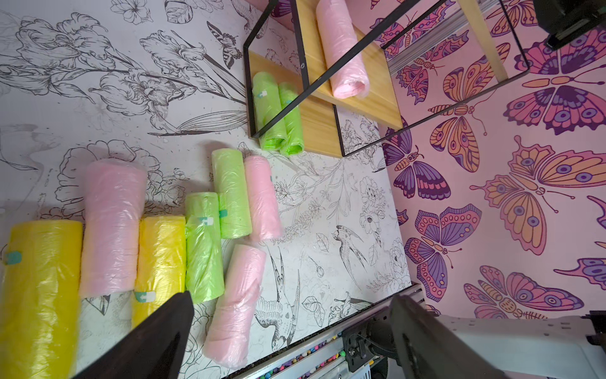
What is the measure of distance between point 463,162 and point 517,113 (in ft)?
0.517

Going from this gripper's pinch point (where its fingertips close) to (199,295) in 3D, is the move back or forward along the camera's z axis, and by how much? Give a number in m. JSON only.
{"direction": "forward", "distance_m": 0.167}

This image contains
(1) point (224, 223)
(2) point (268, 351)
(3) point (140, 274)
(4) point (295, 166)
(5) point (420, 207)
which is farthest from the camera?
(5) point (420, 207)

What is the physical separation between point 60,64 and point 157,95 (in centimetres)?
10.6

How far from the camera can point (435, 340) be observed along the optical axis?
6.8 cm

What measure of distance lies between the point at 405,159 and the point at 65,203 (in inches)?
33.76

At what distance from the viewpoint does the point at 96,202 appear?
0.755ft

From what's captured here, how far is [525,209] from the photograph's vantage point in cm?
53.0

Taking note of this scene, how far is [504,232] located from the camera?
558 mm

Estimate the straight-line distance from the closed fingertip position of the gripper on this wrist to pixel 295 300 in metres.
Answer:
0.341

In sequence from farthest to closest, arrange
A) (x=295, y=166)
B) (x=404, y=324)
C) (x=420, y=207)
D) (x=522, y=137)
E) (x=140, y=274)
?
(x=420, y=207), (x=522, y=137), (x=295, y=166), (x=140, y=274), (x=404, y=324)

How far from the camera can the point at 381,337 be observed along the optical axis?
450mm

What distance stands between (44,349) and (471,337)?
1.724 feet

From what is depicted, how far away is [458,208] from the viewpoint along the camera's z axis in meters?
0.638

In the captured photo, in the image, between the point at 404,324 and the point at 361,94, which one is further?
the point at 361,94

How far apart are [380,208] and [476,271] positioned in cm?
29.7

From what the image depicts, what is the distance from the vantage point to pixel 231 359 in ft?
0.858

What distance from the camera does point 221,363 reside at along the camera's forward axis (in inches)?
10.16

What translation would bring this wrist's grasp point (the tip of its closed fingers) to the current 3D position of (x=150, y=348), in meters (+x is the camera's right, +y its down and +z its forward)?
(-0.046, -0.002, -0.027)

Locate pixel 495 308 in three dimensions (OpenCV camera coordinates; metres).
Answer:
(0.537, 0.303, 0.562)

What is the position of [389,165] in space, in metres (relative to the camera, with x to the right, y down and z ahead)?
(0.371, -0.075, 0.815)

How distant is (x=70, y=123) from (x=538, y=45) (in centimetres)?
96.1

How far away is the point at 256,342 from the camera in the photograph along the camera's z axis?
33.8cm

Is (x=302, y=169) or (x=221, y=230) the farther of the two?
(x=302, y=169)

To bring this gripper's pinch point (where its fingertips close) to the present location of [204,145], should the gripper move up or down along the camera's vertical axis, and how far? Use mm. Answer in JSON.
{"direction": "up", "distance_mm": 115}

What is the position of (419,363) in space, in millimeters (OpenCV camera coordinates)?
(47, 62, 79)

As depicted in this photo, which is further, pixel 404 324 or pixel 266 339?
pixel 266 339
